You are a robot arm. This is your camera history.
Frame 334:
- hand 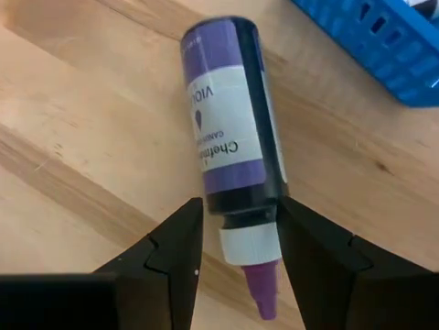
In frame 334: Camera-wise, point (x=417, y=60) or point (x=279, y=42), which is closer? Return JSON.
{"value": "point (x=417, y=60)"}
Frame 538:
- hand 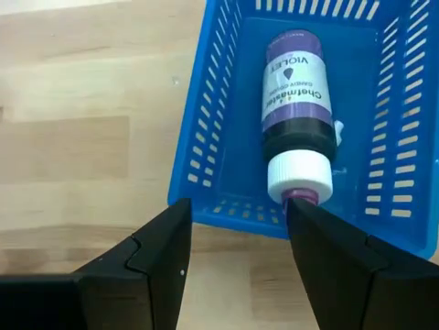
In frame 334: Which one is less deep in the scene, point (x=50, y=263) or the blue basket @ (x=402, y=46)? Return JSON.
{"value": "blue basket @ (x=402, y=46)"}
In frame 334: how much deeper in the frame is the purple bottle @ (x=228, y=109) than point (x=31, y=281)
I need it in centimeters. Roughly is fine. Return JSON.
{"value_cm": 8}
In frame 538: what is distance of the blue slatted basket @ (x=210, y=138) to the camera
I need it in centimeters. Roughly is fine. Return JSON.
{"value_cm": 17}
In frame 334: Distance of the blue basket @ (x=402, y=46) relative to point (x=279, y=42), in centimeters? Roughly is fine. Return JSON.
{"value_cm": 6}
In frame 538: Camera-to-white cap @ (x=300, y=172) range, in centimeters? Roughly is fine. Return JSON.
{"value_cm": 13}
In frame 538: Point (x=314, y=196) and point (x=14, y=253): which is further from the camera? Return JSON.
{"value": "point (x=14, y=253)"}
